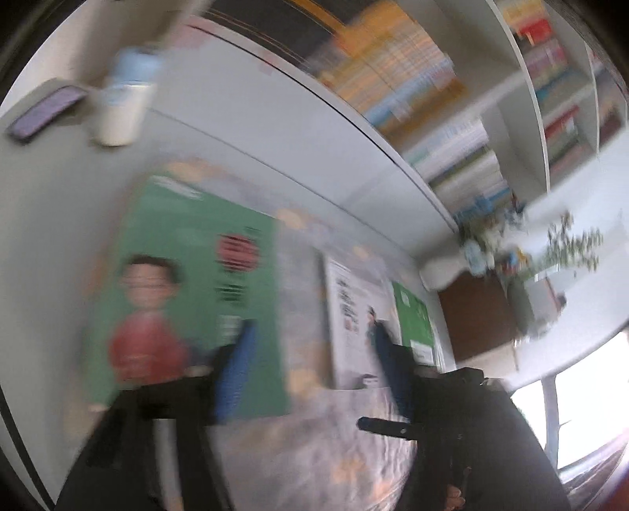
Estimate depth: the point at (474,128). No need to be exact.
Around 0.40 m.

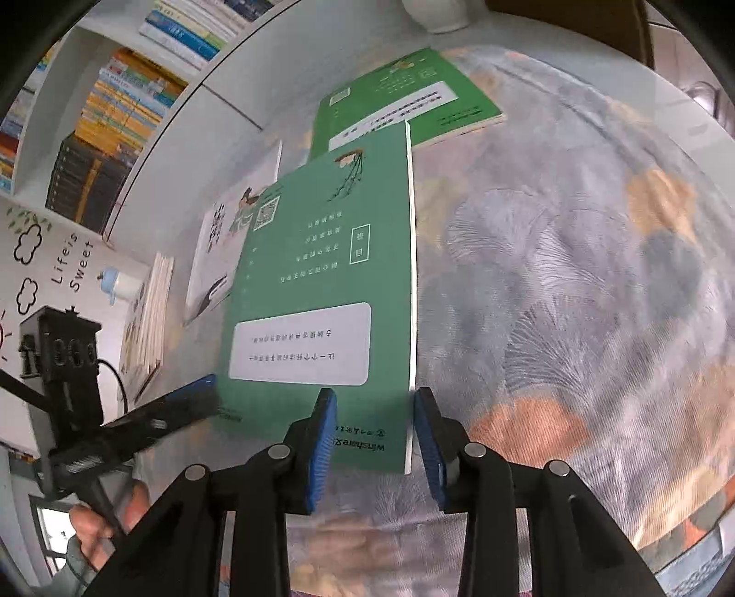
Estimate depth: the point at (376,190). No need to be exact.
Around 0.17 m.

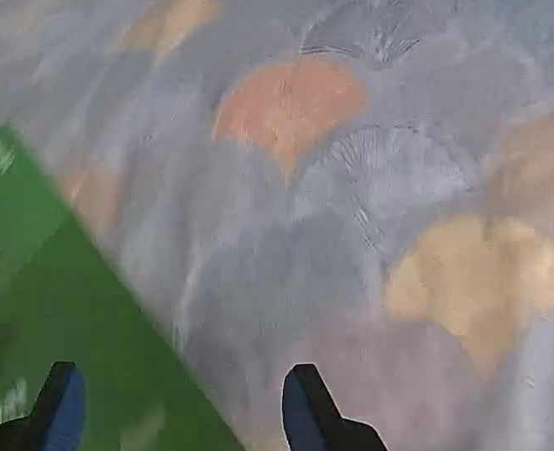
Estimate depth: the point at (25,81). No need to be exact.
Around 0.26 m.

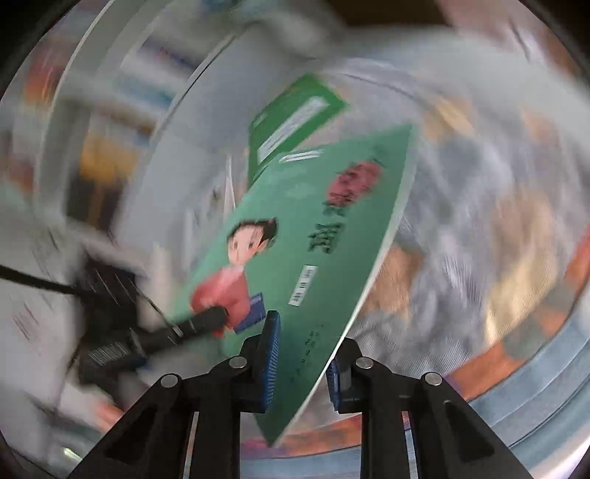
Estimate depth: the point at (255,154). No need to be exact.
Around 0.34 m.

